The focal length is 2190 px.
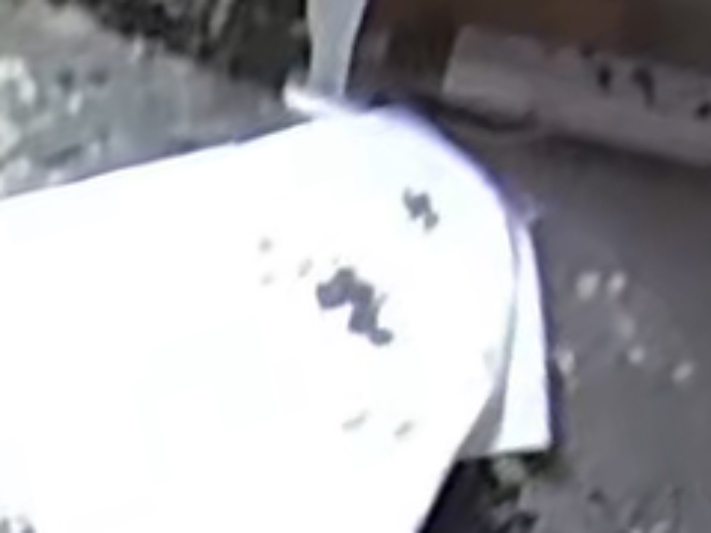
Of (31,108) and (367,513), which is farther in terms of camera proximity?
(31,108)

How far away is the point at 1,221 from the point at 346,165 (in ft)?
0.20

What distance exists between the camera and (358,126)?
0.40m

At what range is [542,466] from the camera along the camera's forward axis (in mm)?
368

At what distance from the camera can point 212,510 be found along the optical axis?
0.35 m

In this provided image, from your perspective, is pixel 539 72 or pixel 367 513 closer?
pixel 367 513

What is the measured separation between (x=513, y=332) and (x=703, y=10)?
0.244 ft

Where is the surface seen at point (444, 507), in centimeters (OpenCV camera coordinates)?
(1.4, 3.9, 35.2)

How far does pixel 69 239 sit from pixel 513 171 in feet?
0.27

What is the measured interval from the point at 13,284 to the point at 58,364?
0.02 meters

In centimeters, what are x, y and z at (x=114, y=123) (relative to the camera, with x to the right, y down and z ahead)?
(-4.4, -2.6, 40.4)

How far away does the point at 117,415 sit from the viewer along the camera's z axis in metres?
0.37

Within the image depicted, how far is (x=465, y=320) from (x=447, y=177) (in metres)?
0.03

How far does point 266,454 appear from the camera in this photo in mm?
359

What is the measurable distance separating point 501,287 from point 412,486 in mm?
46

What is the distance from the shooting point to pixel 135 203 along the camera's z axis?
39.3 centimetres

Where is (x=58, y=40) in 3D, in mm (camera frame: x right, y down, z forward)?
(-56, -43, 415)

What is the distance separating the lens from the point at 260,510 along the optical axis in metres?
0.35

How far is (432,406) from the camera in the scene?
0.36m

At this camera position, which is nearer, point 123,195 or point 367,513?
point 367,513

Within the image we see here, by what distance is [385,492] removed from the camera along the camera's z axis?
349 millimetres
